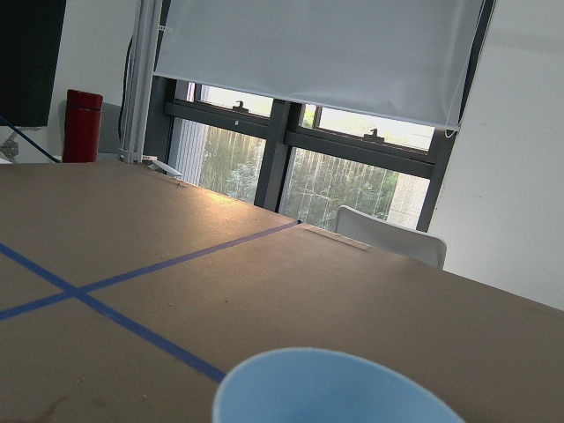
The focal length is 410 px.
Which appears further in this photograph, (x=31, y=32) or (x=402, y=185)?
(x=402, y=185)

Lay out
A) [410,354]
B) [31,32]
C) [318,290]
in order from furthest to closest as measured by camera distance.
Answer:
[31,32]
[318,290]
[410,354]

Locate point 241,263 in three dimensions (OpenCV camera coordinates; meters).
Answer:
(-0.043, 0.058, 0.436)

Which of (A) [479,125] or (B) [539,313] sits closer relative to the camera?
(B) [539,313]

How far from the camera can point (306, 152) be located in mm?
2237

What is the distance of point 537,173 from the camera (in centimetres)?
142.1

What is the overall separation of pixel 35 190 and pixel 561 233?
156.3 centimetres

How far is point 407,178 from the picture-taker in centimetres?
198.7

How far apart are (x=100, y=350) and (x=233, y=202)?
0.444 metres

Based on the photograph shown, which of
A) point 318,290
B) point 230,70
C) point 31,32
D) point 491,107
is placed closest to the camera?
point 318,290

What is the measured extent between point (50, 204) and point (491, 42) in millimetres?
1536

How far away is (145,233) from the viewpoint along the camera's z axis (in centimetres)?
46.5

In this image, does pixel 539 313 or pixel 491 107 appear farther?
pixel 491 107

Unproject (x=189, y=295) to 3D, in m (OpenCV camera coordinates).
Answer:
(-0.079, 0.073, 0.345)

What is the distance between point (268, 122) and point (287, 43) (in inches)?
16.80

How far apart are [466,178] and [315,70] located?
0.902m

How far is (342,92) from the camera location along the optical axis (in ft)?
6.366

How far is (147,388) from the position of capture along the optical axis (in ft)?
0.756

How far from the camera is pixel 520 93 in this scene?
142.5 centimetres

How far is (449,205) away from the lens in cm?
157.8

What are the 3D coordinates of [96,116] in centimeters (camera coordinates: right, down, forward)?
(-36.4, -18.3, 79.6)

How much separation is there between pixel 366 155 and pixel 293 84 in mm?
515

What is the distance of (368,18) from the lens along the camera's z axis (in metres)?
1.865
